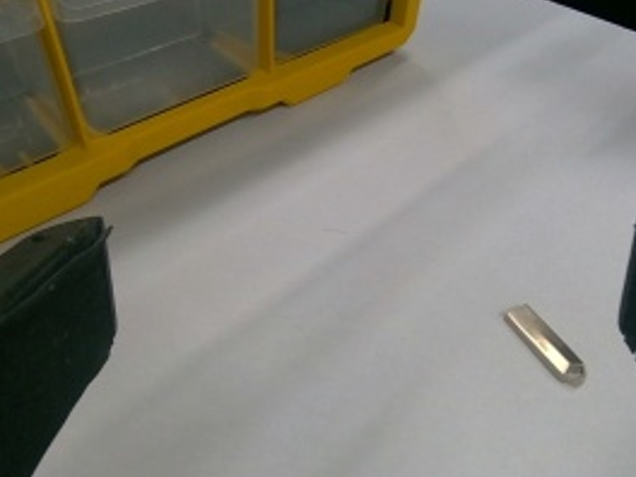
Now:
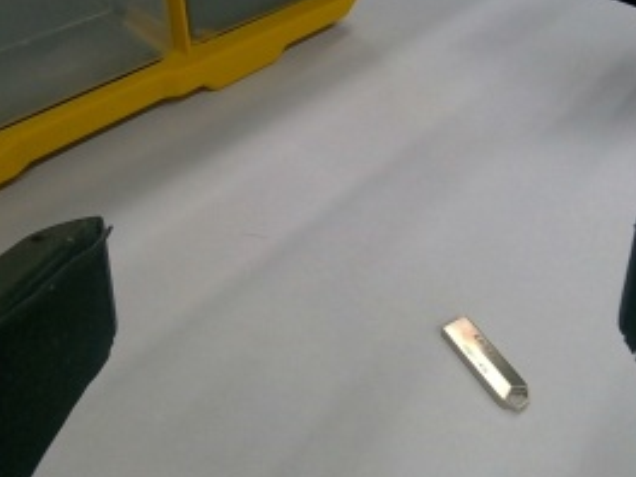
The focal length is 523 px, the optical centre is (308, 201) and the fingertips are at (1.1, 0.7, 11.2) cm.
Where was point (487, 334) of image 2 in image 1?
[546, 319]
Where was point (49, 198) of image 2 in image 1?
[152, 192]
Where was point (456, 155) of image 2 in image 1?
[510, 168]
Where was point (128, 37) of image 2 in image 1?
[217, 57]
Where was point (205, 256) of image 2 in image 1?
[291, 246]
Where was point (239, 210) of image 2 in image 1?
[319, 209]
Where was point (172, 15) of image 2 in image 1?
[261, 38]
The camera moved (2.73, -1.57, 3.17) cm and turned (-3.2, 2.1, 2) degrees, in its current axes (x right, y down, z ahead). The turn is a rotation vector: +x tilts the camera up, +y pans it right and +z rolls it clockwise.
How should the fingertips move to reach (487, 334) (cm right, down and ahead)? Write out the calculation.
Same point in image 1: (546, 319)
Lens distortion: small
With the camera's turn undone = (546, 319) rotated by (3.2, -2.1, -2) degrees = (524, 279)
Disparity in y = 279 - 334 = -55 px
Pixels from centre = 279 - 201 = 78 px
Depth = (focal length * move down - pixels from centre * move ahead) / disparity = (523 * (-1.57) - 78 * 3.17) / (-55) = (-821.11 - 247.26) / (-55) = -1068.37 / (-55) = 19.4 cm
Right of the camera = (x - centre x) * depth / focal length = (487 - 308) * 19.4 / 523 = 6.6 cm
Down from the camera = (y - centre y) * depth / focal length = (334 - 201) * 19.4 / 523 = 4.9 cm
Offset = (right, down, depth) - fingertips = (6.6, 4.9, 19.4) - (1.1, 0.7, 11.2) = (5.5, 4.2, 8.2) cm
Between the fingers? no
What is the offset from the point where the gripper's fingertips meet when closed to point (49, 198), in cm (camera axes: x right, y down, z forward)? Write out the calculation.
Same point in image 1: (152, 192)
Lens distortion: small
With the camera's turn undone = (152, 192) rotated by (3.2, -2.1, -2) degrees = (130, 168)
Disparity in x = 130 - 49 = 81 px
Pixels from centre = 130 - 308 = -178 px
Depth = (focal length * move right - pixels from centre * move ahead) / disparity = (523 * 2.73 - (-178) * 3.17) / 81 = (1427.79 - (-564.26)) / 81 = 1992.05 / 81 = 24.6 cm
Right of the camera = (x - centre x) * depth / focal length = (49 - 308) * 24.6 / 523 = -12.2 cm
Down from the camera = (y - centre y) * depth / focal length = (198 - 201) * 24.6 / 523 = -0.1 cm
Offset = (right, down, depth) - fingertips = (-12.2, -0.1, 24.6) - (1.1, 0.7, 11.2) = (-13.3, -0.8, 13.4) cm
Between the fingers? no
